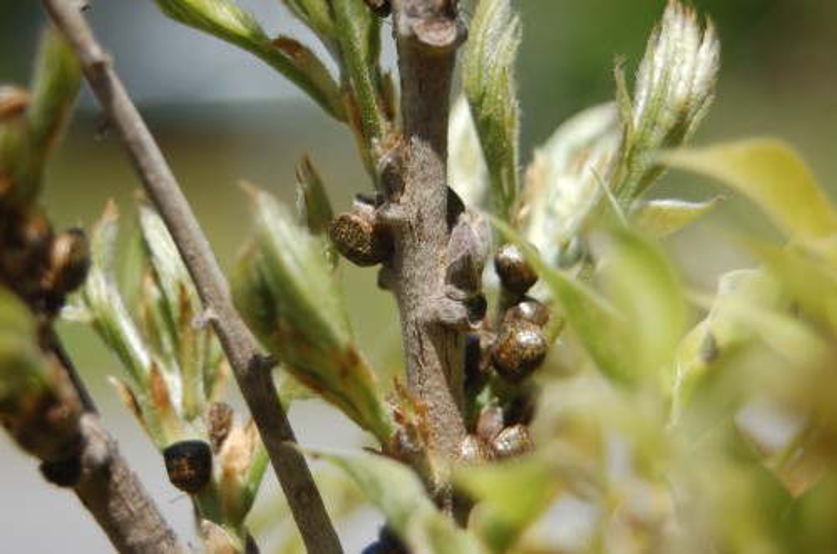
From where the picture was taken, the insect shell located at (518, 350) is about 16.5 cm away.
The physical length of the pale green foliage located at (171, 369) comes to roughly 3.2 cm.
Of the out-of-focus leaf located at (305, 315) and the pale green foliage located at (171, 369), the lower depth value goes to the out-of-focus leaf.
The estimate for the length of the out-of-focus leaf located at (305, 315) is 2.0 cm.
